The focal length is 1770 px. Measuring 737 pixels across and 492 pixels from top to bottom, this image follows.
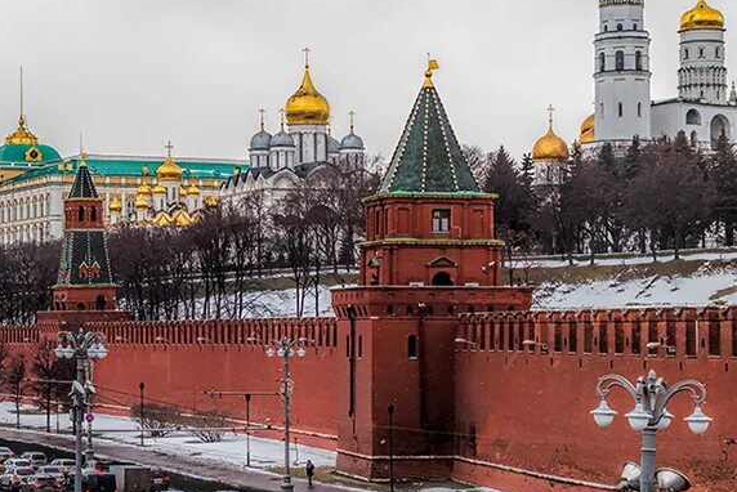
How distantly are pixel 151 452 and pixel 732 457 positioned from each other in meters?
28.6

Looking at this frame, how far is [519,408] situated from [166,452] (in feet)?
60.7

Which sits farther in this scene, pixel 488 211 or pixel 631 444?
pixel 488 211

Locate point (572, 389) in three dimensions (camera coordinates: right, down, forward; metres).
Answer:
(5.39, 3.81, 47.75)

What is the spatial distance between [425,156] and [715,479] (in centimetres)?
1713

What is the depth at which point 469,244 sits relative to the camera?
54.7 meters

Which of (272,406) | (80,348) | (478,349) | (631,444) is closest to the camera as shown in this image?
(80,348)

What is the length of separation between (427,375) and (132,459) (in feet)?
42.8

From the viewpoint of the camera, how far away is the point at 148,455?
208ft

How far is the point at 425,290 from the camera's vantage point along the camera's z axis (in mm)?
54153

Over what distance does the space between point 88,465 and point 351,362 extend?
8974 mm

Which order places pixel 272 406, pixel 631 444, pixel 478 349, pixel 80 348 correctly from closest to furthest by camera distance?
pixel 80 348, pixel 631 444, pixel 478 349, pixel 272 406

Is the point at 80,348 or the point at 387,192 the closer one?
the point at 80,348

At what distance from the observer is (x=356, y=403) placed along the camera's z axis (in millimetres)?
54733

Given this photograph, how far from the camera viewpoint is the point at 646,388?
1925cm

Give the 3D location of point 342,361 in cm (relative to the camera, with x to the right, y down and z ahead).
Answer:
(-85, 367, 5652)

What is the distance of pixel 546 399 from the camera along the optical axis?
4878 cm

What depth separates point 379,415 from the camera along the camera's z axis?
53.5 meters

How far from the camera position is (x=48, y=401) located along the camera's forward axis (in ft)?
256

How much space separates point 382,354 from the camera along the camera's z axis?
177 ft

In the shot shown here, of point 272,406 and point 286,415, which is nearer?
point 286,415

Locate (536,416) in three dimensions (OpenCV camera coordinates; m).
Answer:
(4.57, 4.67, 49.17)

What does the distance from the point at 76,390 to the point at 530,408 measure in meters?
18.7
